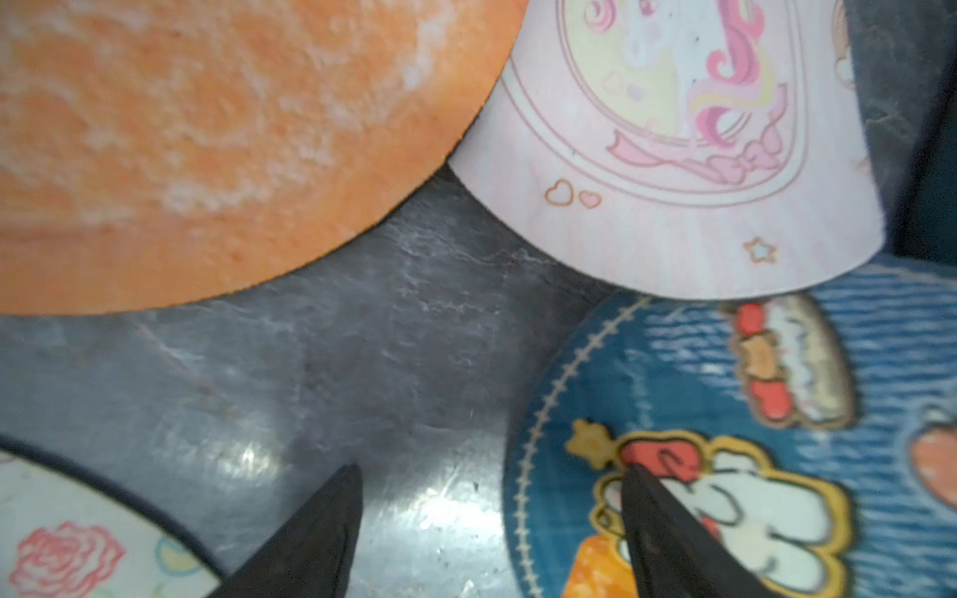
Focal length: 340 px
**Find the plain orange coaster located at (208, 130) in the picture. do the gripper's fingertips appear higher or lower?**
Lower

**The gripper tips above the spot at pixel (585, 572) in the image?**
Yes

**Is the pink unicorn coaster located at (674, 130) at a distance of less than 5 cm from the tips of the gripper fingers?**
No

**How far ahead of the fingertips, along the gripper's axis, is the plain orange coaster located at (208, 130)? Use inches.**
0.9 in

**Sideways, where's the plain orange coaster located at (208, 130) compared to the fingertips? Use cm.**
6.3 cm left

